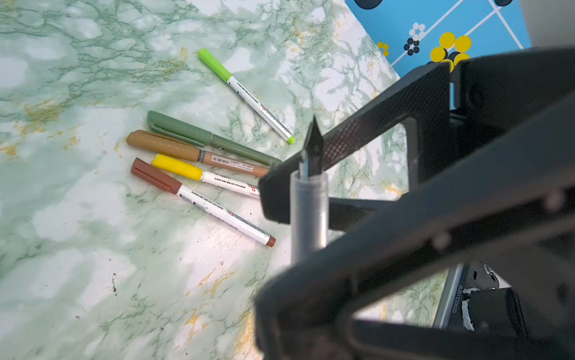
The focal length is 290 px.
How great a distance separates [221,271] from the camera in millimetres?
261

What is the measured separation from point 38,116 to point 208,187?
0.447ft

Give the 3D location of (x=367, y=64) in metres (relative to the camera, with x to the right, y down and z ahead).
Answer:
(0.147, -0.197, 0.504)

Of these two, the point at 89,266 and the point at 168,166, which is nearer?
the point at 89,266

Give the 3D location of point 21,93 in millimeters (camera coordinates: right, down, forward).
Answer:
(-203, -63, 234)

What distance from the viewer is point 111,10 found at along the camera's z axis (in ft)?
0.962

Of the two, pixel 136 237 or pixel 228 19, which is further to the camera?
pixel 228 19

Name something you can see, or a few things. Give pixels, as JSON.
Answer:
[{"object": "pink pen", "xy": [308, 207]}]

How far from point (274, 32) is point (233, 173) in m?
0.221

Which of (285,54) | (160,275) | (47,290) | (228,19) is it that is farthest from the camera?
(285,54)

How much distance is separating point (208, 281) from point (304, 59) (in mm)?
311

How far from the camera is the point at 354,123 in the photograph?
97 mm

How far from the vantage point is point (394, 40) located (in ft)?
1.886

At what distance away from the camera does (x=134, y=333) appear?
218 mm

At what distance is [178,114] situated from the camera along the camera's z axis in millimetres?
291

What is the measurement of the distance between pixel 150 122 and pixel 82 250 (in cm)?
10.7

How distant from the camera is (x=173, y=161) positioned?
10.31 inches

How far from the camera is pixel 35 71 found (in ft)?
0.796
